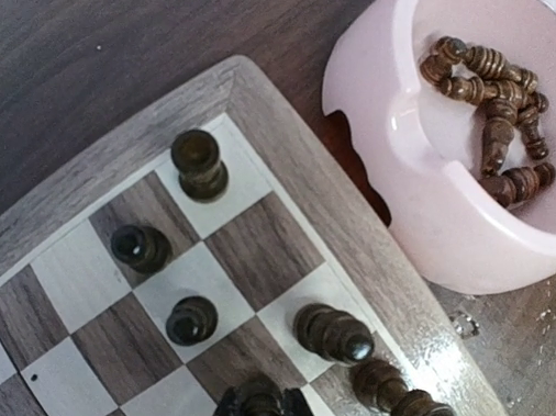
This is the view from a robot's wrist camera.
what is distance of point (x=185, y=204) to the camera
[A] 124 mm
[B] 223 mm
A
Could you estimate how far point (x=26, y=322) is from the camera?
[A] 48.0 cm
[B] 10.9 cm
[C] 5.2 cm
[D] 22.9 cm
B
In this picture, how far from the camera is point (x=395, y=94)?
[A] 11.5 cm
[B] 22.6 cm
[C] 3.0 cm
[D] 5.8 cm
A
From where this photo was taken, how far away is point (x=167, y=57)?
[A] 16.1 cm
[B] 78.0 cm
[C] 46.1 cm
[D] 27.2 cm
A
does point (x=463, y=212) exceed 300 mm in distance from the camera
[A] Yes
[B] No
B
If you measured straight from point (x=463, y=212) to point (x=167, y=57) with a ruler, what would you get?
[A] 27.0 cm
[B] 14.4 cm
B
